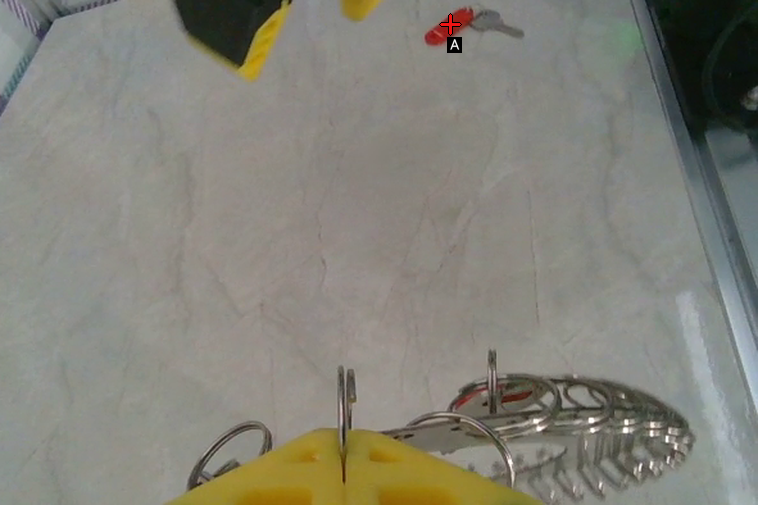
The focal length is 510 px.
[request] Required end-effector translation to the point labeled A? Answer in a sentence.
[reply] It needs 3.9 inches to the right, 2.8 inches up and 16.7 inches forward.
